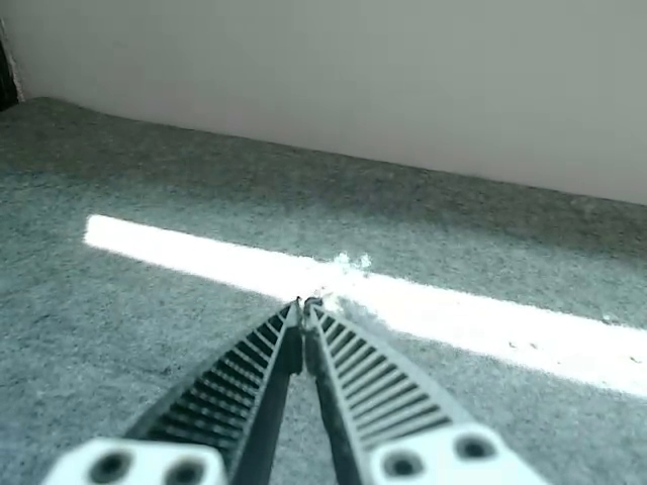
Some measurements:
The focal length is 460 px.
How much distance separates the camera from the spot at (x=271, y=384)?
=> 0.103 m
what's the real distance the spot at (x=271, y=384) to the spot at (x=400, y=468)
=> 0.038 m
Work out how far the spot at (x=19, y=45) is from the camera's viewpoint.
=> 0.497 m
